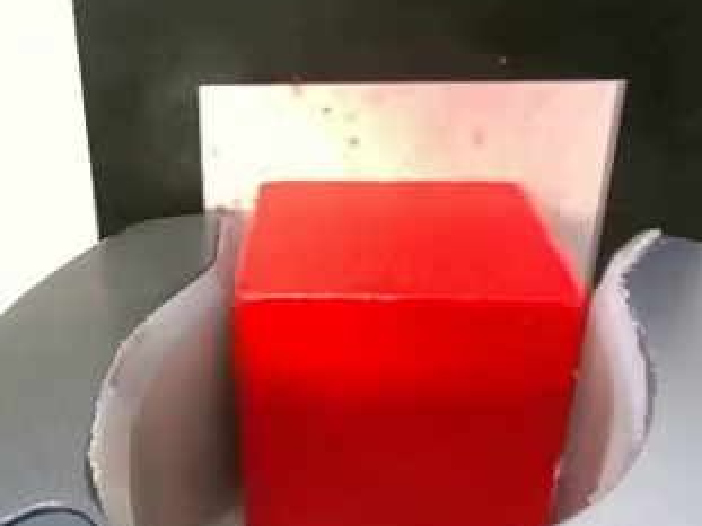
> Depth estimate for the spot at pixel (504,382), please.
That's 105 millimeters.
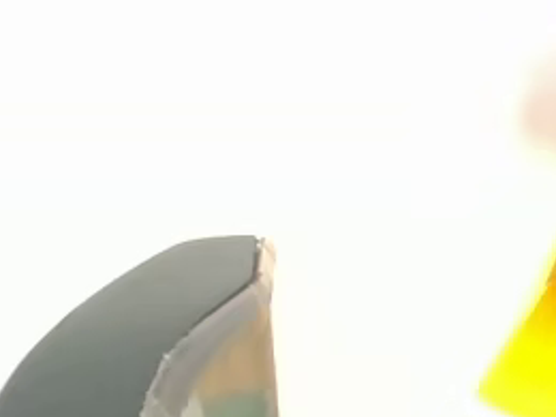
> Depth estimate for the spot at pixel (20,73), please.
That's 275 millimeters.
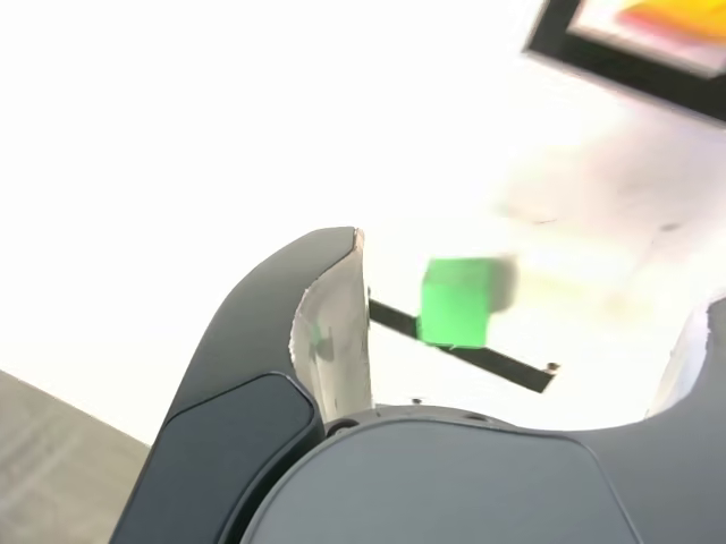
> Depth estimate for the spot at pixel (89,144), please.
That's 330 millimeters.
